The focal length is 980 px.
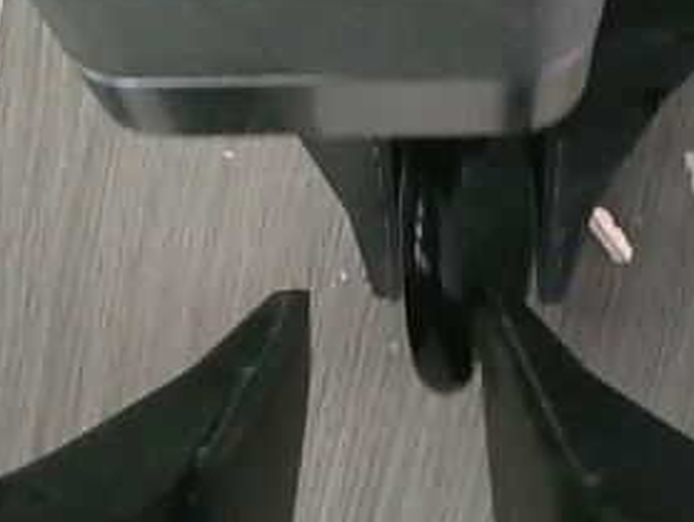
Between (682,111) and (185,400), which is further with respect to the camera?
(682,111)

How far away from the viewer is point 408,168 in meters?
0.189

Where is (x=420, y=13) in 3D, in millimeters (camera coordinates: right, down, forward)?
(5, -17, 65)

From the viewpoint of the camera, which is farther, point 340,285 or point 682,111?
point 340,285

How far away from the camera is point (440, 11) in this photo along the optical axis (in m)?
0.064

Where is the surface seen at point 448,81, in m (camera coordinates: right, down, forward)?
(0.008, -0.014, 0.073)

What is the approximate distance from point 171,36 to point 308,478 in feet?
0.734

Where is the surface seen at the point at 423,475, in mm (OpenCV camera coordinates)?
(21, 59, 273)

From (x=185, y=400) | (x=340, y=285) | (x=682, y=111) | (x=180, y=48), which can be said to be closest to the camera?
(x=180, y=48)

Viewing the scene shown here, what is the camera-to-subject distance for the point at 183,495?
7.9 centimetres

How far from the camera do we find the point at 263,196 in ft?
0.869

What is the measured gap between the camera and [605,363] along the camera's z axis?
0.852 ft

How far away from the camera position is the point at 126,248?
0.274 meters

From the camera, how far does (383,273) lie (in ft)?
0.693

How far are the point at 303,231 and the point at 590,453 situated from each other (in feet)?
0.606

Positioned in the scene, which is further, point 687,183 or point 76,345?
point 76,345

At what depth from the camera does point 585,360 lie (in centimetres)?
26.0

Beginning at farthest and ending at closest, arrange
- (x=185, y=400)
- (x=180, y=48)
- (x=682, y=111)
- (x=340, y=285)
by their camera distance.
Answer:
1. (x=340, y=285)
2. (x=682, y=111)
3. (x=185, y=400)
4. (x=180, y=48)

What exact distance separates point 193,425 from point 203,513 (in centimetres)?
1.4

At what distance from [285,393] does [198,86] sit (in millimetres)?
68

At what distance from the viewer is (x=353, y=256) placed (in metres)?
0.264

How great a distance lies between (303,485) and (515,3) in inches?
9.11
